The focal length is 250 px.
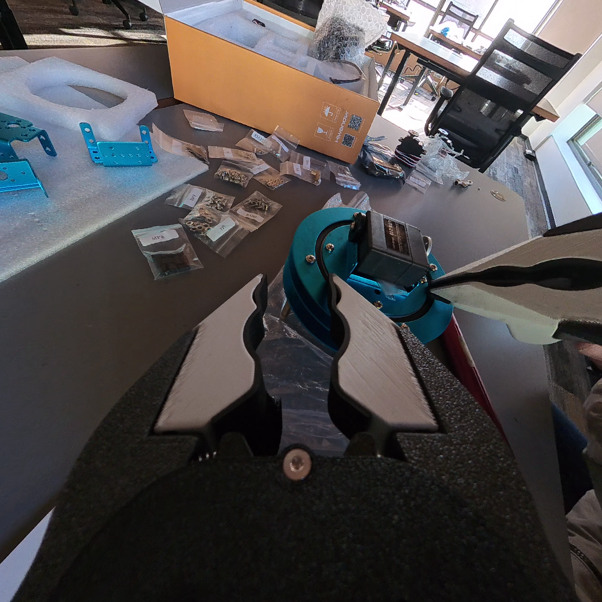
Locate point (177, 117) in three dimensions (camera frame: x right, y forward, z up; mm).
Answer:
(-169, 345, 250)

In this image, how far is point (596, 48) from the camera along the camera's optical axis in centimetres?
366.5

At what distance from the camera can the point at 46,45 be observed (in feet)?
5.769

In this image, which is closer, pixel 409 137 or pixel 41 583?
pixel 41 583

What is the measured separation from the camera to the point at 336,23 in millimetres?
460

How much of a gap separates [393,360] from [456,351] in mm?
194

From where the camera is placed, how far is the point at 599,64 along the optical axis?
3.695 metres

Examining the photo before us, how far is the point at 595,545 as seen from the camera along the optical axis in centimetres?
29.7

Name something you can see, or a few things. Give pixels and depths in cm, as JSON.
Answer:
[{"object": "foam block", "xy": [81, 94], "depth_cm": 30.7}, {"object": "open orange box", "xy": [260, 91], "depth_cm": 34.9}, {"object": "black servo", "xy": [391, 247], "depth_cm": 14.8}]

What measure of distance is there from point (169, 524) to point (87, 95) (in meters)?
0.461

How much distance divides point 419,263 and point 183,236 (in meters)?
0.200

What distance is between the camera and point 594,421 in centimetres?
23.8

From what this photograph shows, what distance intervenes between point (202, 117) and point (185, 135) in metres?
0.037

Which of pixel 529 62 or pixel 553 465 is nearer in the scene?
pixel 553 465

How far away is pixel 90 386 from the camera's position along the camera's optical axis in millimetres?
154

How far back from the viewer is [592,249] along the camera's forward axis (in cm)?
13.2

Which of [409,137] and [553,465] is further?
[409,137]

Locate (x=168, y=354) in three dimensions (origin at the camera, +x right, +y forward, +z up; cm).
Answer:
(-4.3, 8.2, -1.7)
